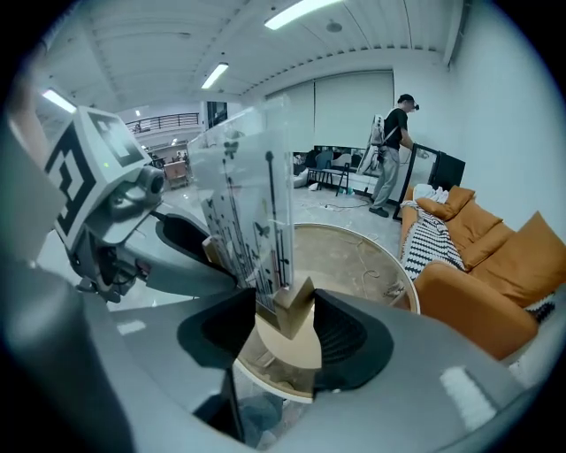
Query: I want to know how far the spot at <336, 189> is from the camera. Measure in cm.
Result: 274.2 centimetres
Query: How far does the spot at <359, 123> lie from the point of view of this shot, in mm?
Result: 2020 millimetres
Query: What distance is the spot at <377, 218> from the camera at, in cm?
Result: 159.7 centimetres
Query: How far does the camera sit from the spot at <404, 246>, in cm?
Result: 60.6 centimetres
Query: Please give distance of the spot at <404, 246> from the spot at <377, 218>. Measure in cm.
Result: 116.0 centimetres
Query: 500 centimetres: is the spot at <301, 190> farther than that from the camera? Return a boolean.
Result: false
